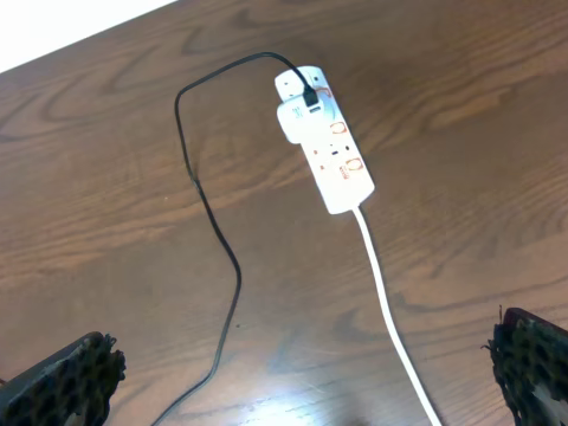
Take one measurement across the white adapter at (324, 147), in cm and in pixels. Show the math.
True size ≈ 20.8 cm
Endpoints: (288, 70), (352, 208)
Size in the image = √((352 - 288)² + (208 - 70)²) = 152 px
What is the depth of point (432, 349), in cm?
45.2
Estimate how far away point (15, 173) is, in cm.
57.2
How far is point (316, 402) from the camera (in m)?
0.456
